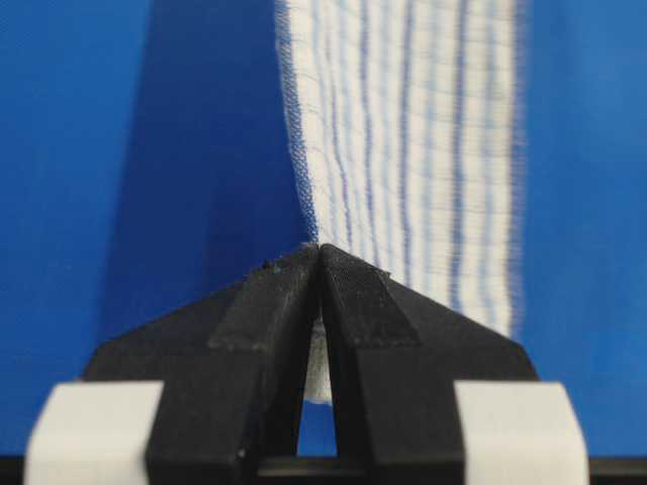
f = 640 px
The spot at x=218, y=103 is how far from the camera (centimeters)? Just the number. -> 26.4
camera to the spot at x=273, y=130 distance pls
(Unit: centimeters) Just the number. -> 26.5
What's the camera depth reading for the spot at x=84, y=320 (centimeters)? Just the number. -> 23.9
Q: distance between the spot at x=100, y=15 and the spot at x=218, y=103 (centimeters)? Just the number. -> 6.2
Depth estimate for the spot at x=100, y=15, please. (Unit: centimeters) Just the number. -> 26.7
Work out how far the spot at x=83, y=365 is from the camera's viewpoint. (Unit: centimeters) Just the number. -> 23.6
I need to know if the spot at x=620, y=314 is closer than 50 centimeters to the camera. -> Yes
